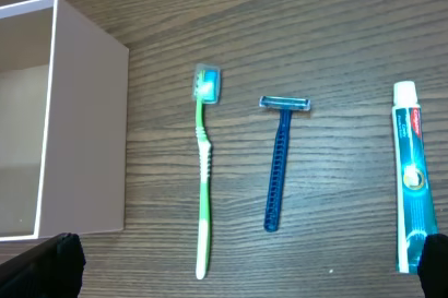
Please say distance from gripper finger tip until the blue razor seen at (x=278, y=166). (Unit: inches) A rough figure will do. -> ~8 in.
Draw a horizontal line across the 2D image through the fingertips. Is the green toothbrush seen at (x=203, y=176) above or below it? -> Above.
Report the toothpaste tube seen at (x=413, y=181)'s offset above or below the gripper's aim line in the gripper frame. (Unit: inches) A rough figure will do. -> 3 in down.
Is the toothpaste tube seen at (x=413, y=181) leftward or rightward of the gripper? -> Right.
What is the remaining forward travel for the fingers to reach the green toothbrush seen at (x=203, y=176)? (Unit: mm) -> ~195 mm.
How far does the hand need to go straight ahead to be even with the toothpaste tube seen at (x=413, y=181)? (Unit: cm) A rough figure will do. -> ~15 cm.
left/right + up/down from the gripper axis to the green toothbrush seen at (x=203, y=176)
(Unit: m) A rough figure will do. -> 0.04 m to the left and 0.10 m down.
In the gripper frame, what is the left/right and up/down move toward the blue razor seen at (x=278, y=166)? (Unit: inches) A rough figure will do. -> 1 in to the right and 3 in down.
